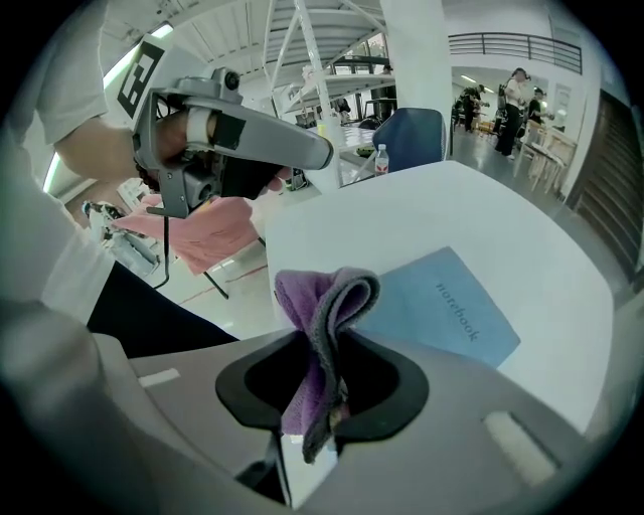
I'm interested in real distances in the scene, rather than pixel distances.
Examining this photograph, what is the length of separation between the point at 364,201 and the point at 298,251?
0.167 metres

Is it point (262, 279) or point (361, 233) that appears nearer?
point (361, 233)

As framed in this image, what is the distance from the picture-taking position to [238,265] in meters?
1.212

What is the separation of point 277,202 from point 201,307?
1.427 meters

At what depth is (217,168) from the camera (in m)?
0.120

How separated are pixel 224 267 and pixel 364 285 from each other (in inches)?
57.76

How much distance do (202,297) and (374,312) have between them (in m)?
1.464

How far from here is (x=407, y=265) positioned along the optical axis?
17.4 cm

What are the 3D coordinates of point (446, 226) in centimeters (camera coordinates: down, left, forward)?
(-4.5, -19.7, 20.3)

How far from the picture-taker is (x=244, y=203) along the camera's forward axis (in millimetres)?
813

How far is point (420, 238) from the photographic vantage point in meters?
0.200

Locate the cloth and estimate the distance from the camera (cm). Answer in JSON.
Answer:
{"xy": [325, 323], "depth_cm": 9.6}

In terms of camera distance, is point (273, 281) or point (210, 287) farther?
point (210, 287)

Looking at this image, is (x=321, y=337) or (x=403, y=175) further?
(x=403, y=175)

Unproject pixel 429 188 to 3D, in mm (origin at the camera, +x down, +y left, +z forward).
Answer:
(-145, -231, 278)

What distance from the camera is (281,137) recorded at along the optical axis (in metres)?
0.079

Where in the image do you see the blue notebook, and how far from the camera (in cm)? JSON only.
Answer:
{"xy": [447, 308], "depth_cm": 12.7}

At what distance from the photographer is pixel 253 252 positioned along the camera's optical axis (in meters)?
1.268

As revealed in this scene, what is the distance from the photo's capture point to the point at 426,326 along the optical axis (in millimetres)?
123
